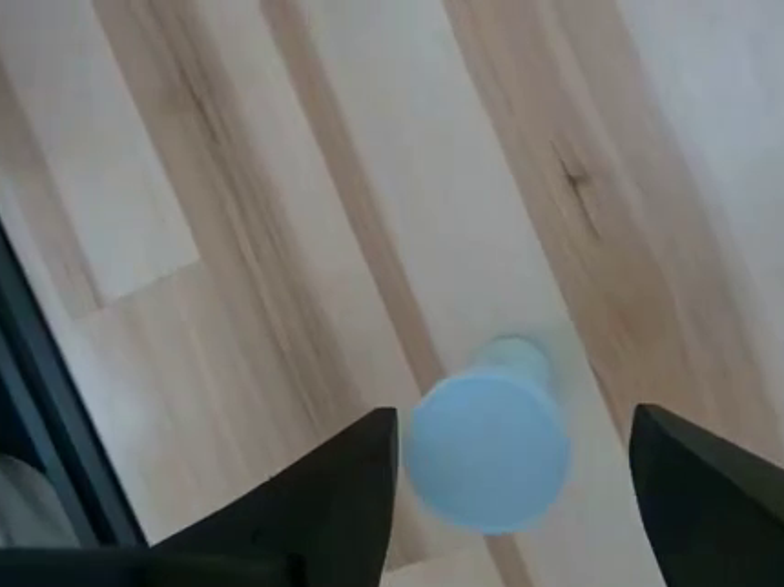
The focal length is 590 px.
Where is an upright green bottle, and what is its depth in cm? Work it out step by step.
Pixel: (489, 447)
Edge pixels: (466, 366), (509, 532)
Size in the image = √((509 - 466)² + (532 - 366)²) = 171 px
True size ≈ 2.8 cm
Distance = focal length × true size / size in the image = 590 × 2.8 / 171 = 9.7 cm
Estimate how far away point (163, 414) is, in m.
0.17
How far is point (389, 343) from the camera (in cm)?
15.8
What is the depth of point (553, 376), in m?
0.15
